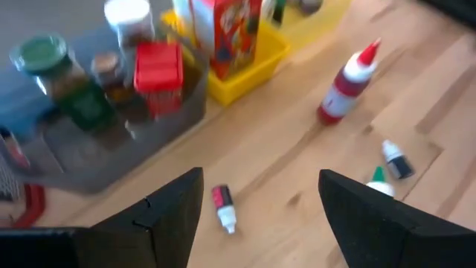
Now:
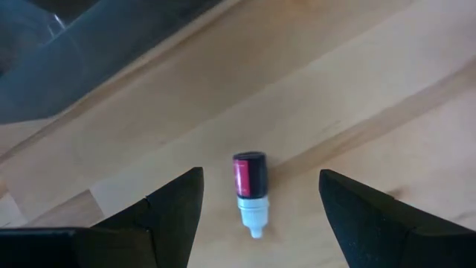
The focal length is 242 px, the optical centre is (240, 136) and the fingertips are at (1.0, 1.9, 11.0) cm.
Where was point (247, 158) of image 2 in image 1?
[220, 187]
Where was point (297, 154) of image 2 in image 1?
[244, 187]
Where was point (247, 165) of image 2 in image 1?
[221, 190]
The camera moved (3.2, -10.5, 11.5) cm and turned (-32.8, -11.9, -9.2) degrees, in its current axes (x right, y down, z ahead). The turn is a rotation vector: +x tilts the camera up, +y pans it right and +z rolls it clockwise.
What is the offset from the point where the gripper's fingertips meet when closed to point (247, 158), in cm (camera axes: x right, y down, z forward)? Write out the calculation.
Same point in image 1: (220, 187)
Lens distortion: small
With the camera's turn undone = (220, 187) rotated by (32.8, 11.9, 9.2) degrees = (276, 44)
Parallax in y = 44 - 158 = -114 px
Pixels from centre = 44 - 136 = -92 px
Depth = (focal length · move down - pixels from centre · move ahead) / parallax = (242 · (-10.5) - (-92) · 11.5) / (-114) = (-2541 - (-1058)) / (-114) = -1483 / (-114) = 13.0 cm
Right of the camera = (x - centre x) · depth / focal length = (247 - 240) · 13.0 / 242 = 0.4 cm
Down from the camera = (y - centre y) · depth / focal length = (158 - 136) · 13.0 / 242 = 1.2 cm
Offset = (right, down, depth) - fingertips = (0.4, 1.2, 13.0) - (1.0, 1.9, 11.0) = (-0.6, -0.7, 2.0) cm
Between the fingers? no
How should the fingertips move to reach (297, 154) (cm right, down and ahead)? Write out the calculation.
Same point in image 1: (244, 187)
Lens distortion: small
With the camera's turn undone = (244, 187) rotated by (32.8, 11.9, 9.2) degrees = (301, 48)
Parallax in y = 48 - 154 = -106 px
Pixels from centre = 48 - 136 = -88 px
Depth = (focal length · move down - pixels from centre · move ahead) / parallax = (242 · (-10.5) - (-88) · 11.5) / (-106) = (-2541 - (-1012)) / (-106) = -1529 / (-106) = 14.4 cm
Right of the camera = (x - centre x) · depth / focal length = (297 - 240) · 14.4 / 242 = 3.4 cm
Down from the camera = (y - centre y) · depth / focal length = (154 - 136) · 14.4 / 242 = 1.1 cm
Offset = (right, down, depth) - fingertips = (3.4, 1.1, 14.4) - (1.0, 1.9, 11.0) = (2.4, -0.8, 3.4) cm
Between the fingers? no
